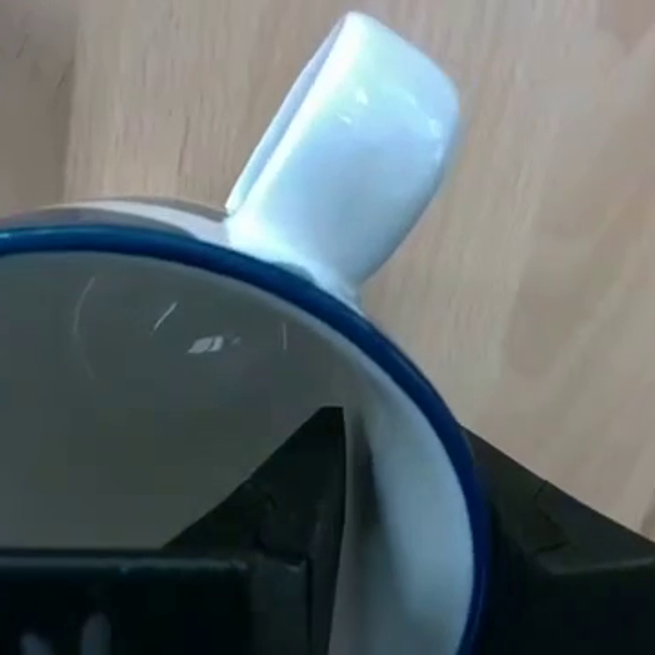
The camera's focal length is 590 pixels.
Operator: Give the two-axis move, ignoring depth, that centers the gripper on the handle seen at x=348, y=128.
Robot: 0.8 centimetres to the left and 5.4 centimetres up to line up with the handle seen at x=348, y=128.
